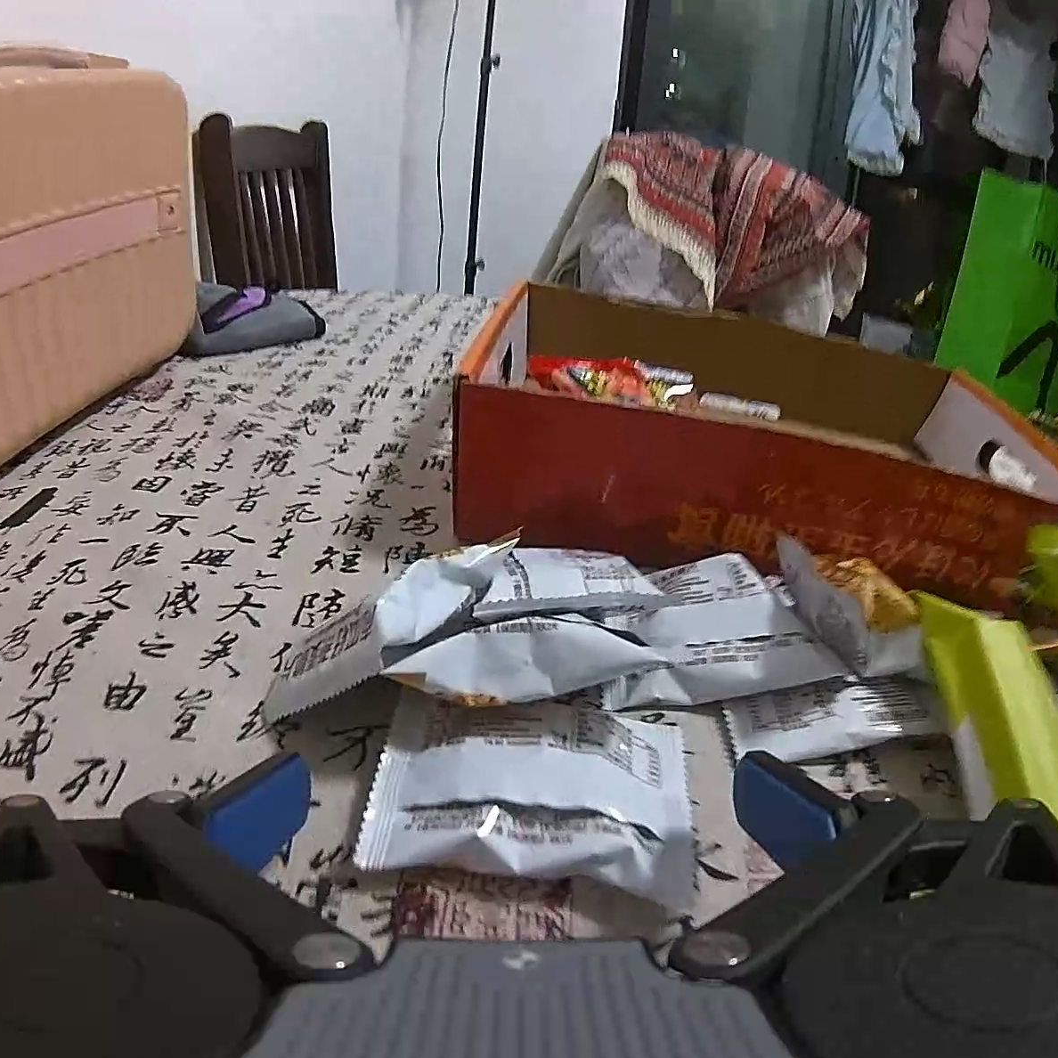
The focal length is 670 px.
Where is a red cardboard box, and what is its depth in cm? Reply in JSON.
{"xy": [867, 464], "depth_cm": 22.6}
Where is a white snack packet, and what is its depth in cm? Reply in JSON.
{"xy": [541, 789], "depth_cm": 15.4}
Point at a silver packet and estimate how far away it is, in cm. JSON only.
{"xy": [531, 657], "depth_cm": 16.8}
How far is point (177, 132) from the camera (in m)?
0.343
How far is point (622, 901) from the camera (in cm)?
15.2
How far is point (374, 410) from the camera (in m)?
0.384
